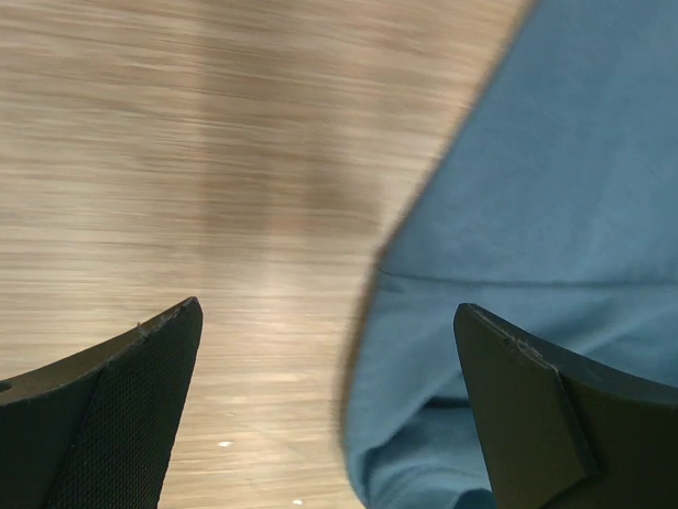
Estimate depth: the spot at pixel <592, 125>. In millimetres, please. 187 mm
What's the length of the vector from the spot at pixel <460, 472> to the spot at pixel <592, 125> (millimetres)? 182 mm
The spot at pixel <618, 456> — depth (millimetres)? 65 mm
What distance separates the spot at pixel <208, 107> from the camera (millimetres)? 154 mm
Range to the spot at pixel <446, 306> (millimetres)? 207 mm
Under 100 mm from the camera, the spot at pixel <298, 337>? No
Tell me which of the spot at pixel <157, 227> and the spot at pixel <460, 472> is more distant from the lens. The spot at pixel <460, 472>
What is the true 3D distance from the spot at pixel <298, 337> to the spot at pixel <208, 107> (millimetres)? 104 mm
